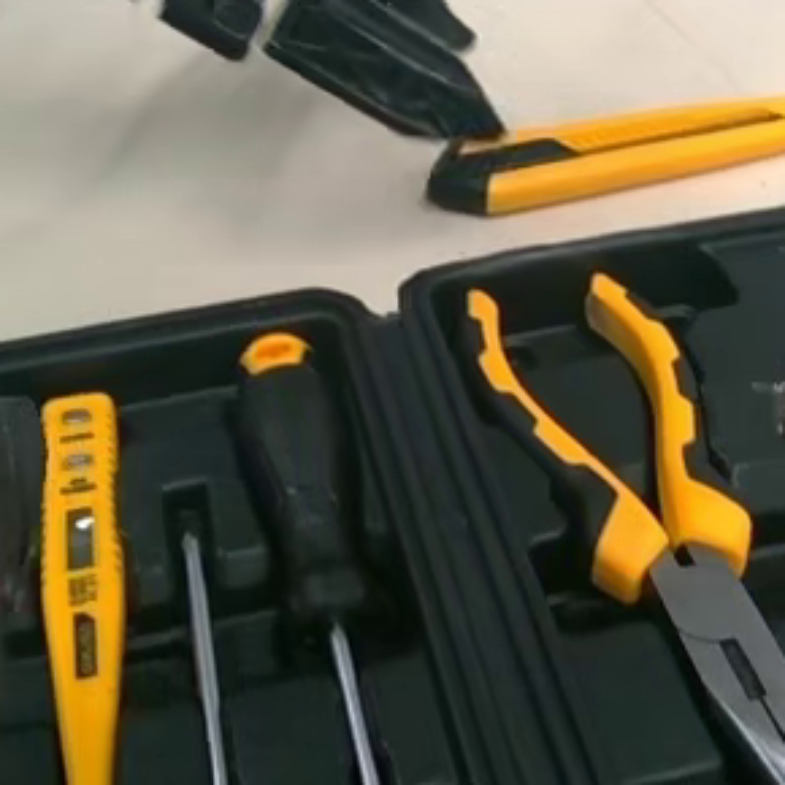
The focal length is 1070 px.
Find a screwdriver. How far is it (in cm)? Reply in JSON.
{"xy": [82, 540], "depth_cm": 23.2}
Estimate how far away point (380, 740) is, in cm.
20.1
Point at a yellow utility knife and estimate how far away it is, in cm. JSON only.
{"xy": [569, 161], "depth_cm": 35.4}
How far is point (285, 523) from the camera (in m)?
0.236
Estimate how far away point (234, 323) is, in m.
0.282
